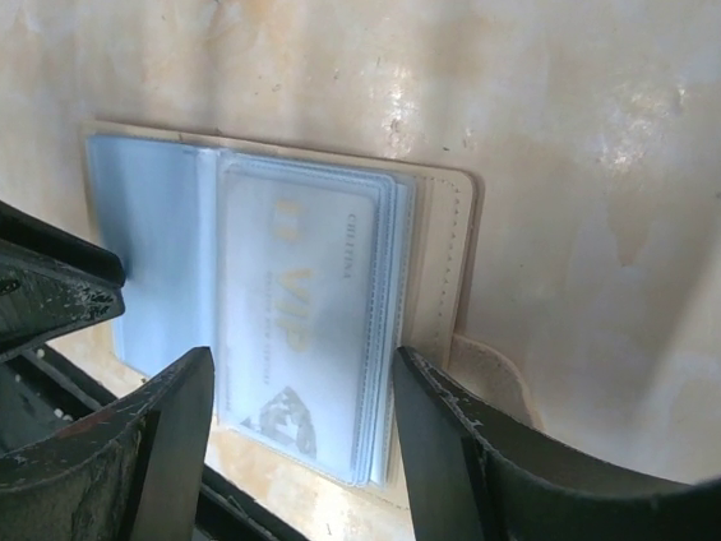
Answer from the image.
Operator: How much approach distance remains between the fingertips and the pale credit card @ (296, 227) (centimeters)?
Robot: ~3.6 cm
